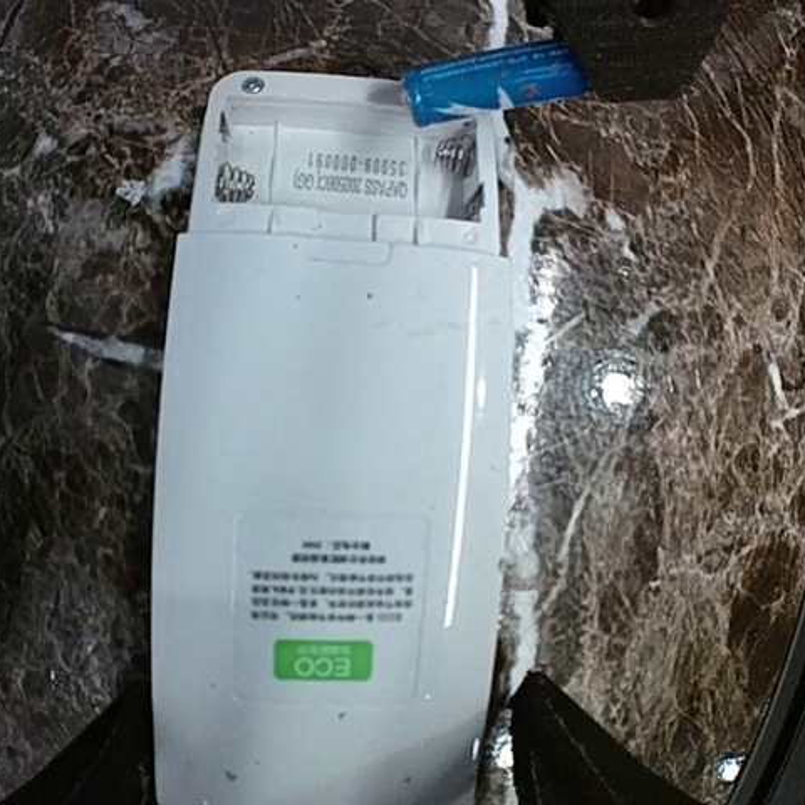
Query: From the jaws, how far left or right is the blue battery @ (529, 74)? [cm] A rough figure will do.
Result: Around 3cm to the right.
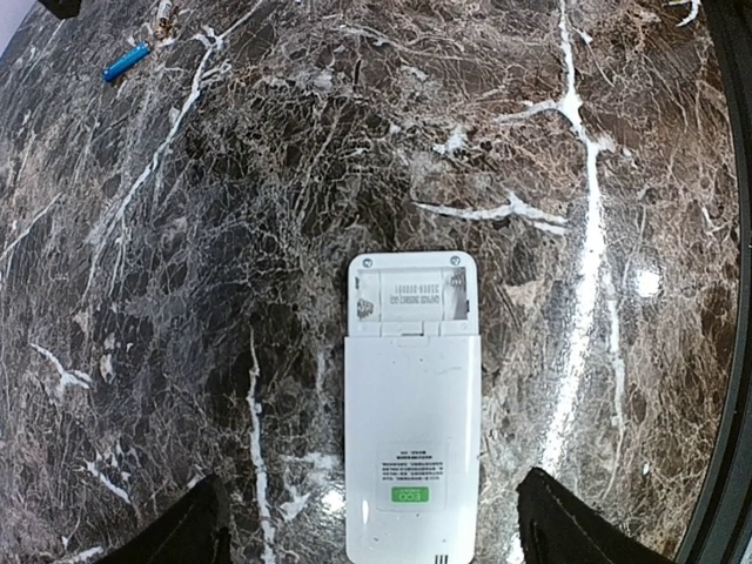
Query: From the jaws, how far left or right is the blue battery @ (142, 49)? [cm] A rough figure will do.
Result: Around 16cm to the left.
